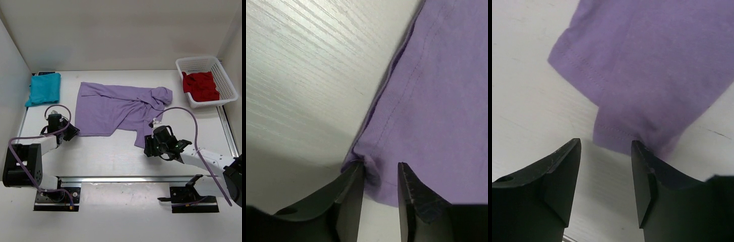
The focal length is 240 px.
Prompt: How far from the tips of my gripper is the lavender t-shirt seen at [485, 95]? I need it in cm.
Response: ~11.5cm

